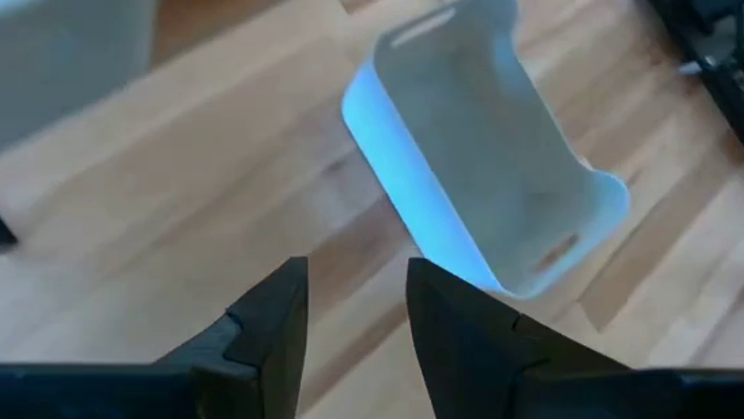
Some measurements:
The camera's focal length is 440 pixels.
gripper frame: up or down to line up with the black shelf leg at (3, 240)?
down
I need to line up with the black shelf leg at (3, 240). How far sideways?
left: 211mm
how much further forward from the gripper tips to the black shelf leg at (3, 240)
149mm
